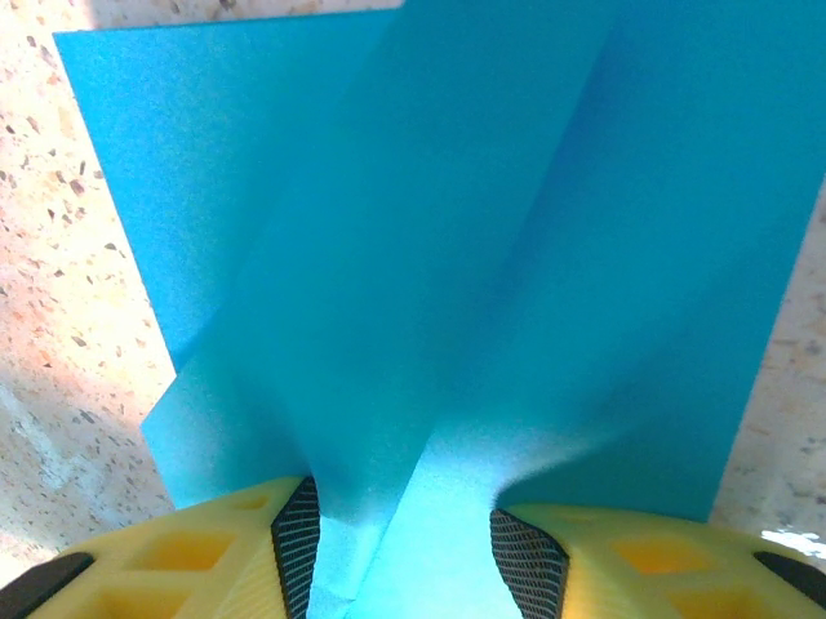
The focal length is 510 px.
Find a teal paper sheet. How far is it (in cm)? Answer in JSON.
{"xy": [506, 280], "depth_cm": 6.4}
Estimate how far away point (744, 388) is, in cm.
6.3
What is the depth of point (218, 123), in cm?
6.6
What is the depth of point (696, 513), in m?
0.073
